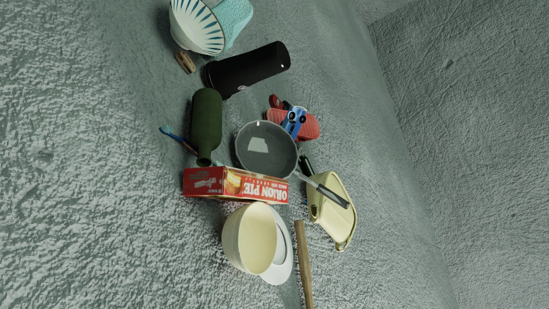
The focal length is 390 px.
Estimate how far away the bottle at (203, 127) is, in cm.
86.1
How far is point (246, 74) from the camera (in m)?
0.944
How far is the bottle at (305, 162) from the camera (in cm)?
129.5
